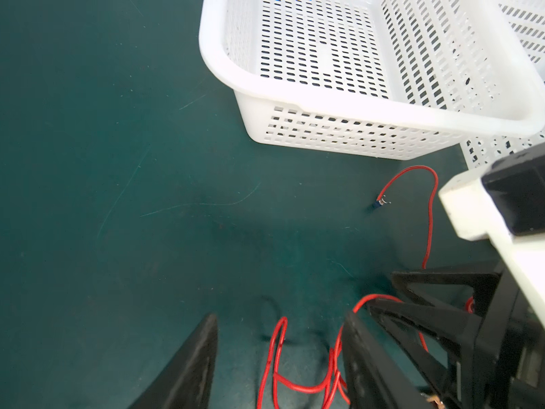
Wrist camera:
Q: What is the distance between the camera and point column 110, row 330 (centimetres)? No need to be exact. Leave out the unit.
A: 17
Q: Report the point-to-point distance between point column 110, row 330 and point column 235, row 344. I need it in centimetres. No need to be exact. Leave out the unit.
A: 9
Q: depth of point column 155, row 269
I need it in centimetres. No need to be exact. Leave out the unit.
A: 18
Q: How far is point column 51, row 46 to point column 500, row 231 (centimetres)? No need to be exact. Leave out the unit.
A: 39
Q: How far is point column 235, row 344 from where the picture was taken (centimetres)? No need to be exact. Leave out the unit.
A: 18
